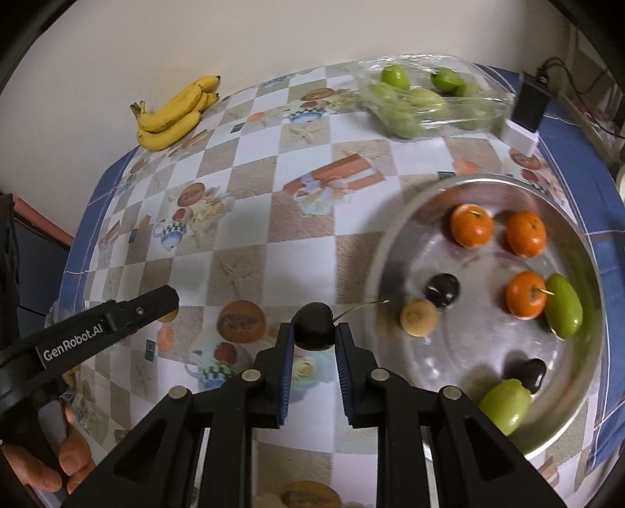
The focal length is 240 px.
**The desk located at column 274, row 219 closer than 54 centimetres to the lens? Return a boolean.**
True

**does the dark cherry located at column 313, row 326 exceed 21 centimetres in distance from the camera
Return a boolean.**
False

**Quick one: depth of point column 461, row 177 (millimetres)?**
160 millimetres

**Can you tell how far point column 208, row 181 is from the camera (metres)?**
0.29 metres

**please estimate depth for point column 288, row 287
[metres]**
0.21 metres

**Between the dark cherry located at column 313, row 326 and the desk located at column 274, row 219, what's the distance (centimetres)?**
14 centimetres

